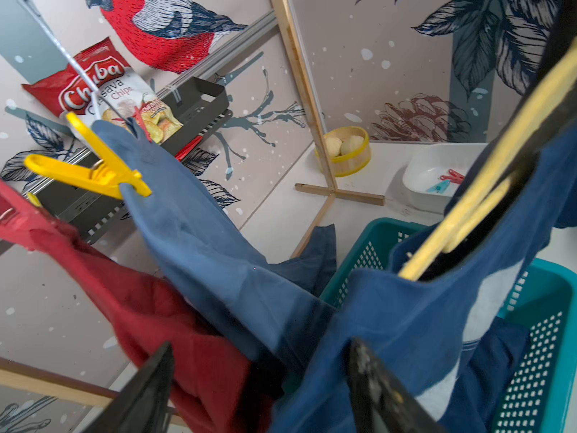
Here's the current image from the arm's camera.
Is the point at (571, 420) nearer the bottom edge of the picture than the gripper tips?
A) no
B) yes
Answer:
B) yes
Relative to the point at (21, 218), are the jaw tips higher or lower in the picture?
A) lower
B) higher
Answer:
A) lower
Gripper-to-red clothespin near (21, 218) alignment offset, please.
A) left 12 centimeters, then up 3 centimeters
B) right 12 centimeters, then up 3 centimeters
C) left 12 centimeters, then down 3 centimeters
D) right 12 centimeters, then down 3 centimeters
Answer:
A) left 12 centimeters, then up 3 centimeters
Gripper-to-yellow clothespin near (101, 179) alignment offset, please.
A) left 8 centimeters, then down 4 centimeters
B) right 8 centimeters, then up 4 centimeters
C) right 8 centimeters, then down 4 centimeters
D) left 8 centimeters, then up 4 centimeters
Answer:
D) left 8 centimeters, then up 4 centimeters
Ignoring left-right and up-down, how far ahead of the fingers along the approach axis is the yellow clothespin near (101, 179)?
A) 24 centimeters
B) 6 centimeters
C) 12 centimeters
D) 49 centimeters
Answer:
B) 6 centimeters
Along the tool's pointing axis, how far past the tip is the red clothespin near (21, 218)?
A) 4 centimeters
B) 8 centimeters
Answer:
A) 4 centimeters
